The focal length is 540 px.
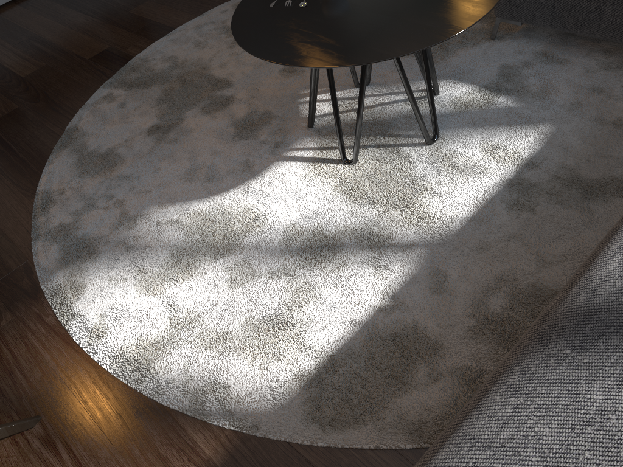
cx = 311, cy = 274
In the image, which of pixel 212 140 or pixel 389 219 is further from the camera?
pixel 212 140

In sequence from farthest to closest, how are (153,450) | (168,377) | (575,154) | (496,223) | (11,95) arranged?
(11,95)
(575,154)
(496,223)
(168,377)
(153,450)

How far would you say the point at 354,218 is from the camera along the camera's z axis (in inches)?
67.0

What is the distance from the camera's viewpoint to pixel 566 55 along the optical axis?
205 cm

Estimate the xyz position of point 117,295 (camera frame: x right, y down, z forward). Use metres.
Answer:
(-0.61, 0.07, 1.68)

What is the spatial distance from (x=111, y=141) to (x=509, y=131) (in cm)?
159

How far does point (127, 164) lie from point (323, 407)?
1373 millimetres

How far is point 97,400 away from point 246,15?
4.14ft

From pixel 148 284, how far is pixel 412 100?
40.5 inches

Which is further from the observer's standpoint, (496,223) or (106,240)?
(106,240)

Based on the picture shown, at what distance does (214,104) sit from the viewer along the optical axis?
2.32 metres

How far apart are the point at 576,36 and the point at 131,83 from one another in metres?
1.97

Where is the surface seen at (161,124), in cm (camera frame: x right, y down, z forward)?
(-64, -64, 230)

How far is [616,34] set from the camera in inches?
73.3

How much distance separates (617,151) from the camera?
166 cm

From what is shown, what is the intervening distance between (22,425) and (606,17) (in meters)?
2.23

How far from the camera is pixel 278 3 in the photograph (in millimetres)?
1740

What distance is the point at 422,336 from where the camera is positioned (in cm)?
138

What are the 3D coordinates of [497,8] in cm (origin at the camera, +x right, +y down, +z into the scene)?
(73, -105, 212)

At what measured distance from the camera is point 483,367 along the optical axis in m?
1.29

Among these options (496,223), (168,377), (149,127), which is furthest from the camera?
(149,127)

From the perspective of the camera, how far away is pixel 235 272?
1647 mm

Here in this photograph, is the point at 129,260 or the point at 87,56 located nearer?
the point at 129,260
